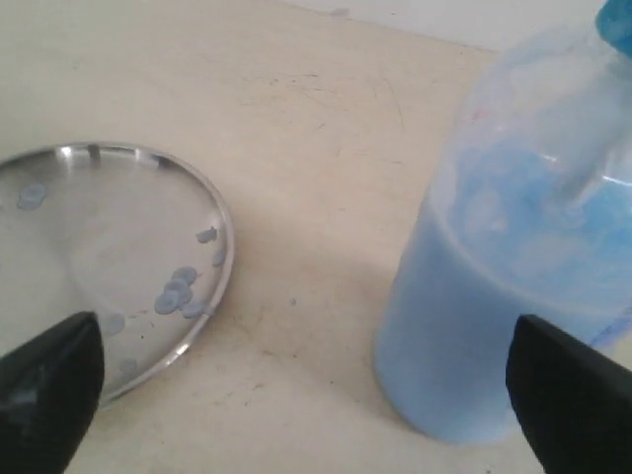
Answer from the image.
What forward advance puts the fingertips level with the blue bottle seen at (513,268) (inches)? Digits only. 1.0
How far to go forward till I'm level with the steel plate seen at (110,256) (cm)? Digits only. 17.6
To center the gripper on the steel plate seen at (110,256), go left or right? left
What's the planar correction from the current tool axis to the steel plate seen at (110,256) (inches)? left 4.9 and down 2.2
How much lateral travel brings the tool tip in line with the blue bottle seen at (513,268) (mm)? right 59
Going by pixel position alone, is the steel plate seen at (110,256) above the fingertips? yes
